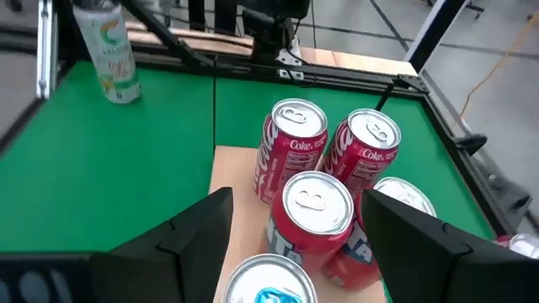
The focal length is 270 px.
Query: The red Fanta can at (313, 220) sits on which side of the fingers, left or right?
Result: Right
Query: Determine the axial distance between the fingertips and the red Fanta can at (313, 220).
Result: 0.068 meters
